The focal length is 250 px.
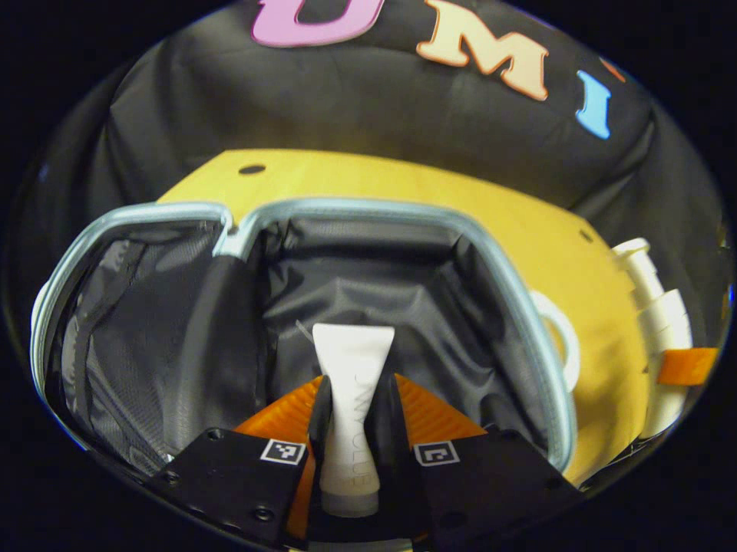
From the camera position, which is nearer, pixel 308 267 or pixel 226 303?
pixel 226 303

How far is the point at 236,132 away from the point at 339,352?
1.946ft

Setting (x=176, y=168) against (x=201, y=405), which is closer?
(x=201, y=405)

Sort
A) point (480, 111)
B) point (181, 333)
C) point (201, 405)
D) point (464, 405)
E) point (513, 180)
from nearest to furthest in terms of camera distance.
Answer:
point (201, 405)
point (181, 333)
point (464, 405)
point (480, 111)
point (513, 180)

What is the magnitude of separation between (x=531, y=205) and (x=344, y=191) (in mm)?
477

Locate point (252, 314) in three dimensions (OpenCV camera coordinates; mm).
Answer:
(-79, 30, 153)

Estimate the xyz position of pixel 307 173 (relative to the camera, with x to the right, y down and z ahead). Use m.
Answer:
(-0.110, -0.212, 0.402)

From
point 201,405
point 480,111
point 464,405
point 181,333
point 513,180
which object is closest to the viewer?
point 201,405

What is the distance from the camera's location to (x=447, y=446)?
5.8 centimetres

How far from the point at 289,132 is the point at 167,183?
0.420m

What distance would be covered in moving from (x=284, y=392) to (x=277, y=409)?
6.6 cm

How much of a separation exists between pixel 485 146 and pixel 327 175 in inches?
15.04

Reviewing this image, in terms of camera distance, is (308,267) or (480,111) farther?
(480,111)

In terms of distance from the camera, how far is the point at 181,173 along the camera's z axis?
483mm

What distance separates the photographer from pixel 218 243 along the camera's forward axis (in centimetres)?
15.7

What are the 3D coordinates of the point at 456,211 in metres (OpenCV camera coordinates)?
(0.088, -0.073, 0.227)

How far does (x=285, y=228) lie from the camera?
0.211 meters

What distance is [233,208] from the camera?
11.85 inches

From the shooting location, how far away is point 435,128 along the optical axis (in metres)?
0.433

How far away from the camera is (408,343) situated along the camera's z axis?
19.4 cm

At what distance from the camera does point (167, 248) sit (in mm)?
183

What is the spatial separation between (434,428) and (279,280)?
18.2 centimetres

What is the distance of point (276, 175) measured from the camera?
0.386m
